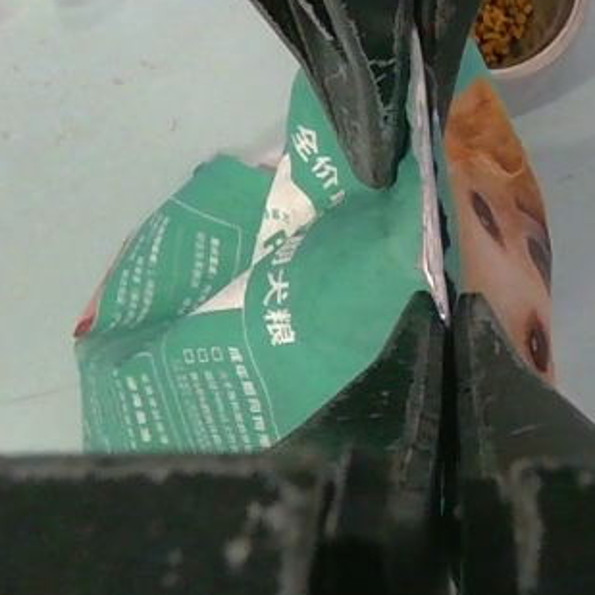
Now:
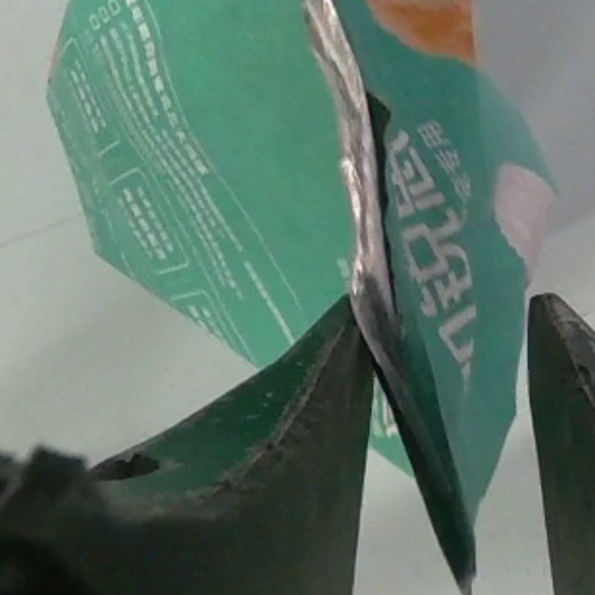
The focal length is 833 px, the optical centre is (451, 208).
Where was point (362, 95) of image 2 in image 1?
moved
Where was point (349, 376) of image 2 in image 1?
on the gripper
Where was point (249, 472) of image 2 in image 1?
on the gripper
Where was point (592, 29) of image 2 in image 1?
out of view
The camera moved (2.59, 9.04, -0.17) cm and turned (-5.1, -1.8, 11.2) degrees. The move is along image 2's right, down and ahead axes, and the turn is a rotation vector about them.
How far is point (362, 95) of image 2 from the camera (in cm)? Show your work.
Match in image 1: it moved, so can't triangulate
Depth by eye: about 13.5 cm
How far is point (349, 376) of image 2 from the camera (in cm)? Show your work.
Match in image 1: it moves with the camera, so can't triangulate
Depth by eye: about 11.9 cm
